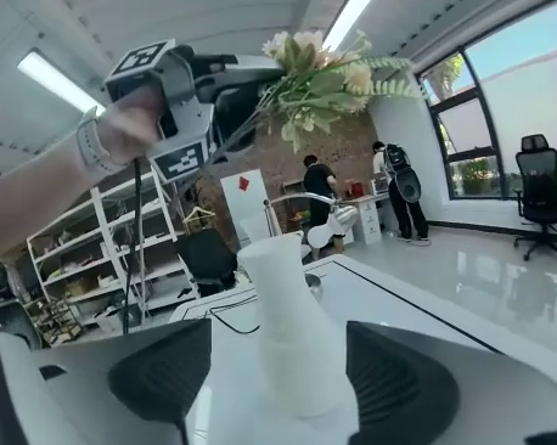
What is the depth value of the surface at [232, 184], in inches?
Around 90.2 in.
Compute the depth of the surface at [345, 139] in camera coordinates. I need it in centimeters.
Around 316.3 cm.
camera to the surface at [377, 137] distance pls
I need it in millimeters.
Around 3292 mm.
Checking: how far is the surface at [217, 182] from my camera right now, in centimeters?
Around 283.5 cm.
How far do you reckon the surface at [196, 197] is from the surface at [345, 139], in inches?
Around 109.7 in.
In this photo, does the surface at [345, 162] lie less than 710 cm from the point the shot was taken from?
Yes.
